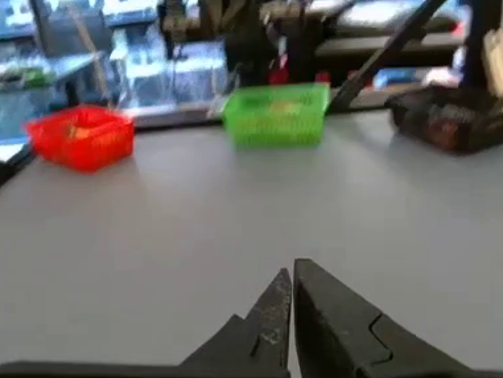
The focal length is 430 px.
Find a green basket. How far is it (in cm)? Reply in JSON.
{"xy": [272, 115], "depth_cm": 60.4}
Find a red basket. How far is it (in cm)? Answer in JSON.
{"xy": [82, 138], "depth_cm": 58.4}
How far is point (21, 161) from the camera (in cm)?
65.8
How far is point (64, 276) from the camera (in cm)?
38.6
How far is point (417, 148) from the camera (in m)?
0.567
